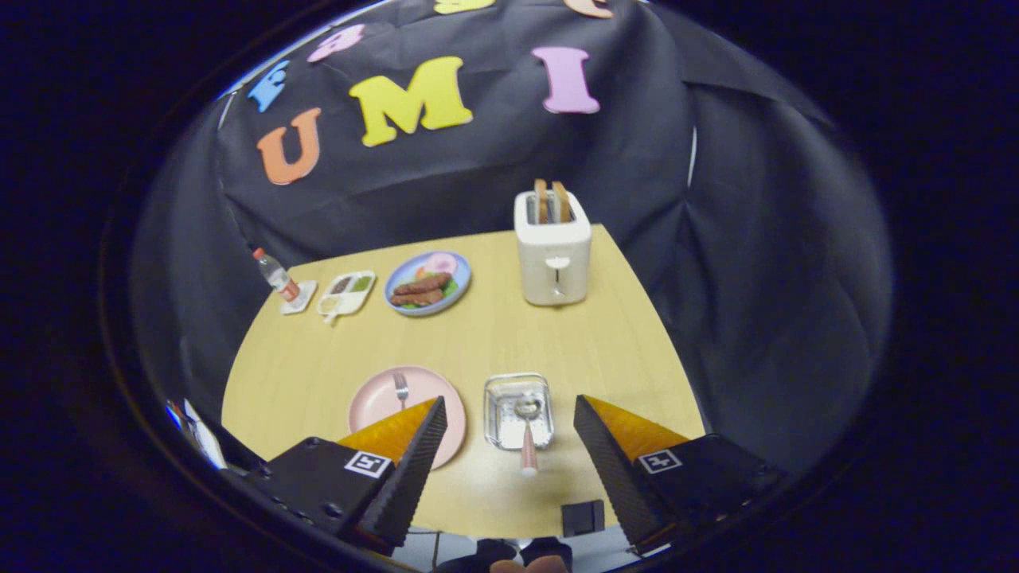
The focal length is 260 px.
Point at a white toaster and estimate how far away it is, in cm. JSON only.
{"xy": [553, 248], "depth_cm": 38.9}
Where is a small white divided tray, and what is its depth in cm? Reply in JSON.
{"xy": [345, 294], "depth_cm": 53.9}
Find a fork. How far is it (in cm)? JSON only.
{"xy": [401, 387], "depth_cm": 36.6}
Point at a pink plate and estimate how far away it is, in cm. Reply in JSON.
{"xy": [373, 403], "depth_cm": 34.0}
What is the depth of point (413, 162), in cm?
61.8
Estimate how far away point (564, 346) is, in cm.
42.5
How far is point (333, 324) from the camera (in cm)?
49.2
